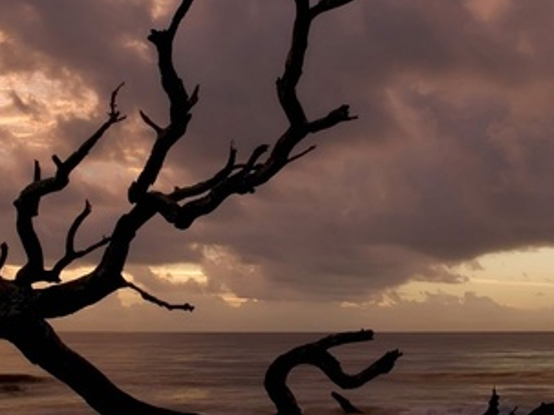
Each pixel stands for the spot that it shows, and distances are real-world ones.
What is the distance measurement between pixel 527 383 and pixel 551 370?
20631mm

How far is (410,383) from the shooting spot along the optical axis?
49.6 metres

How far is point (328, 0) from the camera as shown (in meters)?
6.90

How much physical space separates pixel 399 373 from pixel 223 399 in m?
27.1

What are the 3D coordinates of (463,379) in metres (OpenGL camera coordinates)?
(11.31, -10.52, -53.41)

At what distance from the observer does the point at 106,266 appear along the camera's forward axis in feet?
26.6

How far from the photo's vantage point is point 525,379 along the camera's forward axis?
5538 centimetres

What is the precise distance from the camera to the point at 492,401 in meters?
16.0

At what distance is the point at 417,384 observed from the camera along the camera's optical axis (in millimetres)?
47474

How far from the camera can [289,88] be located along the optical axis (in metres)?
7.46

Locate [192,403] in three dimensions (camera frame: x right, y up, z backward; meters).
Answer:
(-3.61, -8.34, -36.21)

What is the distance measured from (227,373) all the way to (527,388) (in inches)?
977

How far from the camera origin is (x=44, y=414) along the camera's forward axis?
27.1 metres

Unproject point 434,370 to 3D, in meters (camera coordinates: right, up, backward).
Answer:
(12.16, -12.71, -67.95)

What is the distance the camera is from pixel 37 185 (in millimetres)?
8579
